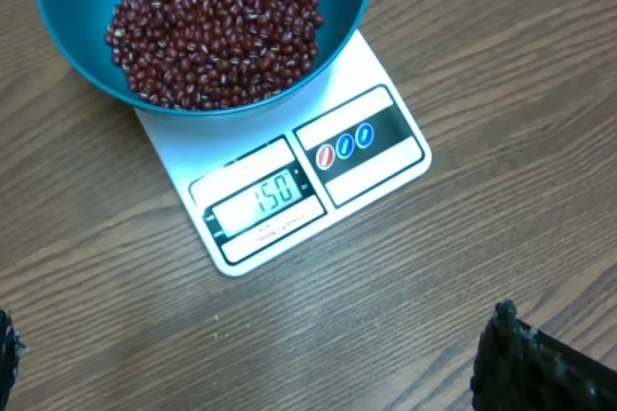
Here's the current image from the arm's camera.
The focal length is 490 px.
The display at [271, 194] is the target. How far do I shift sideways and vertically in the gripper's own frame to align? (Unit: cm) right by 1.1 cm; down by 7.5 cm
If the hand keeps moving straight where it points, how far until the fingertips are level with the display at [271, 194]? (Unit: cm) roughly 18.9 cm
